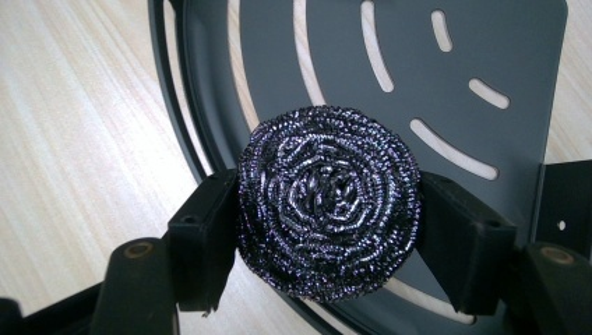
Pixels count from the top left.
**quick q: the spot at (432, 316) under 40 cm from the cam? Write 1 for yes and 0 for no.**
1

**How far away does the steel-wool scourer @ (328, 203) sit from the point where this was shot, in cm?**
About 7.6 cm.

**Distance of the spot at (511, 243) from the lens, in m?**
About 0.064 m.

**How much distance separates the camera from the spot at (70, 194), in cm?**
About 18.7 cm.

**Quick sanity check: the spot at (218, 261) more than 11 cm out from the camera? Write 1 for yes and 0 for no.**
0

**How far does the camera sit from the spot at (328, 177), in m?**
About 0.076 m.

